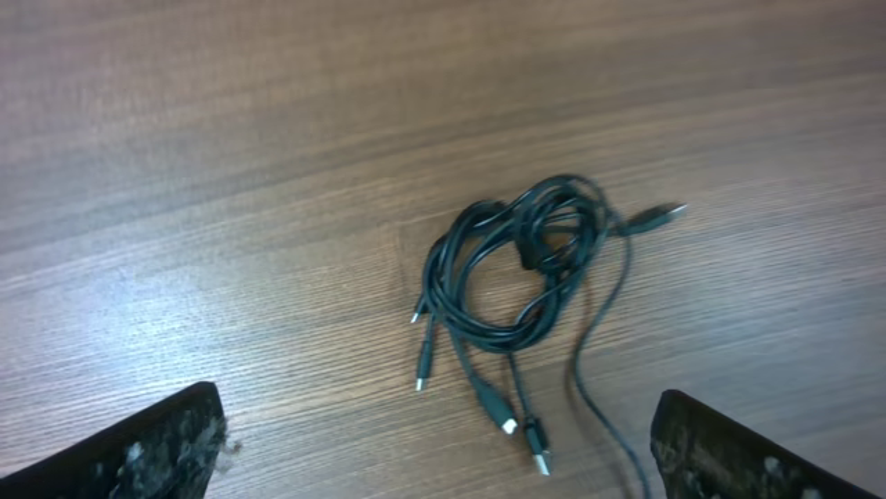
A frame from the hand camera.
Prompt: The small plug near (533, 430), left or right of the fingertips, and how much?
Response: 5.2 centimetres to the right

Prompt: The small plug near (533, 430): does the gripper go up or down in its camera picture to point straight at it?
Response: down

